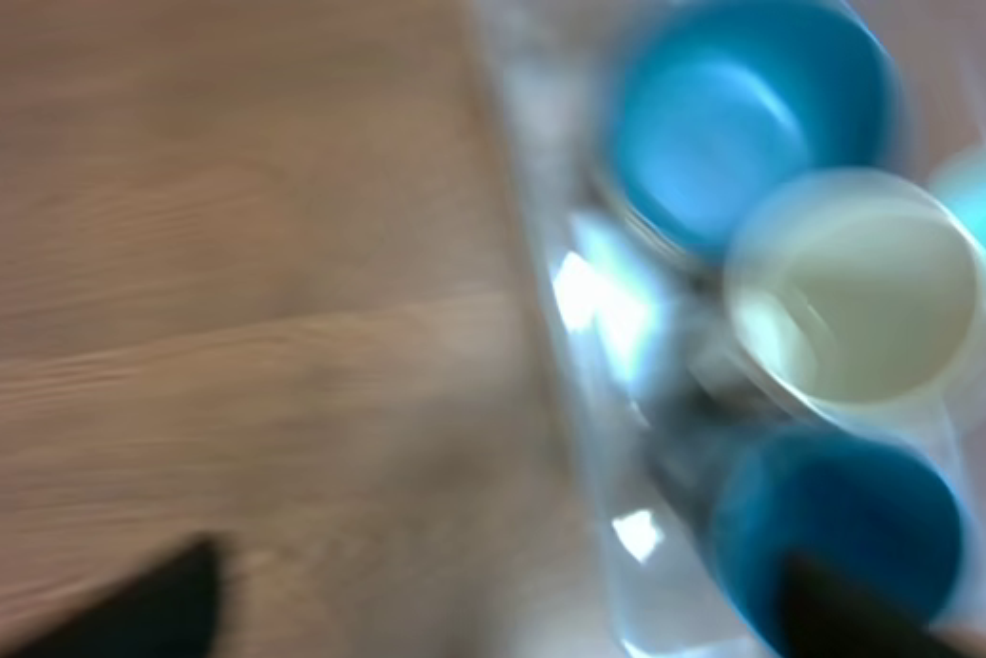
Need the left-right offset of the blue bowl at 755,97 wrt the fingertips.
right: 16.5 cm
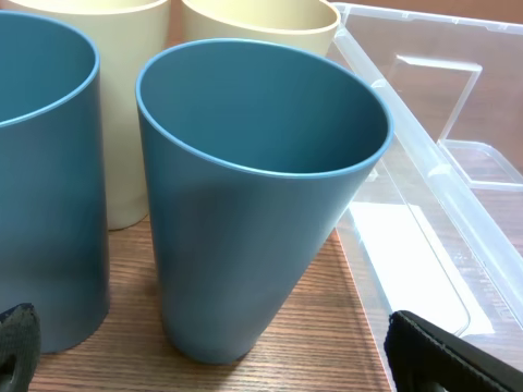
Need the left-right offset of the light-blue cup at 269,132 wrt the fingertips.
right: 2.7 cm
